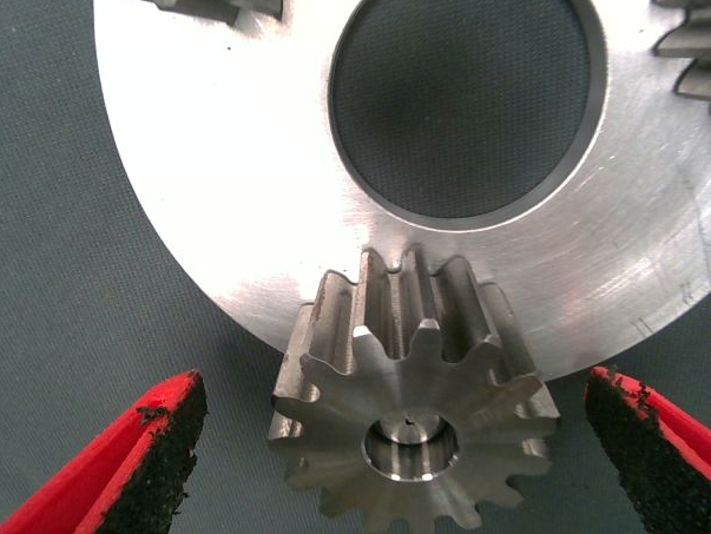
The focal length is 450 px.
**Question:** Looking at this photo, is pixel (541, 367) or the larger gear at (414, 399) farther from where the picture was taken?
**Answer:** Pixel (541, 367)

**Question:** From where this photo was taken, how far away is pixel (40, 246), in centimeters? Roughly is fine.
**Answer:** Approximately 11 centimeters

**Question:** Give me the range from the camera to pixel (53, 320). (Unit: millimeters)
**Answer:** Approximately 119 millimeters

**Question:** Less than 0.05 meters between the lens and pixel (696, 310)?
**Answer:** No

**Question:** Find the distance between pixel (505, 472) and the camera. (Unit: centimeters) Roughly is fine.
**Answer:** Approximately 8 centimeters

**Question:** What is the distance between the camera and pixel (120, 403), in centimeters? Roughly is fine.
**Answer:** Approximately 13 centimeters

